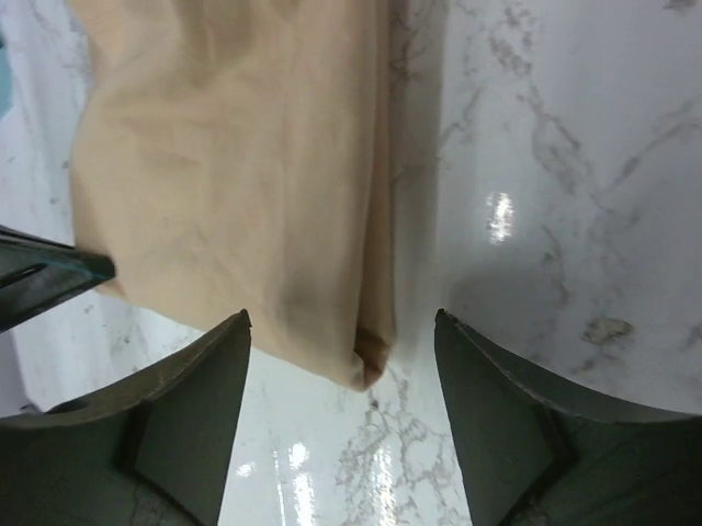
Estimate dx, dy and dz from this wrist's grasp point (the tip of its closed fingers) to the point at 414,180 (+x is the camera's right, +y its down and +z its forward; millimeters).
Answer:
(25, -50, 1)

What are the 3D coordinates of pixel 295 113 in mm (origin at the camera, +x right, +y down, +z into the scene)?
(-17, -48, 137)

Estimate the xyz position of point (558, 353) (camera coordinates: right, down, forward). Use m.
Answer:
(0.064, 0.027, 0.129)

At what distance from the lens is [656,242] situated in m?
0.109

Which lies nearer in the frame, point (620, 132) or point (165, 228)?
point (620, 132)

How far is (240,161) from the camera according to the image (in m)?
0.169

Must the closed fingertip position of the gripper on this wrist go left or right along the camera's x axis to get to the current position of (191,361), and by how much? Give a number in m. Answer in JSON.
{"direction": "left", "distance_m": 0.035}

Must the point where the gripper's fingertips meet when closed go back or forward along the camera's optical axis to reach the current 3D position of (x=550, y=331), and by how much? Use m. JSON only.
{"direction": "back", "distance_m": 0.019}

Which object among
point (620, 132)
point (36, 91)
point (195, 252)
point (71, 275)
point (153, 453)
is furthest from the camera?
point (36, 91)

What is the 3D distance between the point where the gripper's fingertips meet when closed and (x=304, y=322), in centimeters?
1.4

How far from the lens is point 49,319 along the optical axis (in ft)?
1.567

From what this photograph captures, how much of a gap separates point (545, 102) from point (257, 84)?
0.098 meters

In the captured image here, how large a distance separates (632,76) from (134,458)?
0.136 meters

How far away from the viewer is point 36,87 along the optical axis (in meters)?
0.373

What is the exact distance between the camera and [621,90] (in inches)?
4.24

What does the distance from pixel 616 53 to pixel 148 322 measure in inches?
12.27

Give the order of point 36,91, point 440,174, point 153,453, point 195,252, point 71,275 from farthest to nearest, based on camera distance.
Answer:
point 36,91
point 71,275
point 195,252
point 440,174
point 153,453

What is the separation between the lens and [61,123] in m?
0.350

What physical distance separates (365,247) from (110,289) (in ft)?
0.650

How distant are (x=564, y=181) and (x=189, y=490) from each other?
0.401 feet

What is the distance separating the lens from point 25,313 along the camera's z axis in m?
0.245

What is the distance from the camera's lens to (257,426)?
0.244 m

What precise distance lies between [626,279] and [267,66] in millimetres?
132

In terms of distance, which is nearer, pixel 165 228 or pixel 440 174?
pixel 440 174

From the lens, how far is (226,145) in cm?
17.3

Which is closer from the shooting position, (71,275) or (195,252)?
(195,252)

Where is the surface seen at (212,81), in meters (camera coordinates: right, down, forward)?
(-0.052, -0.070, 0.163)
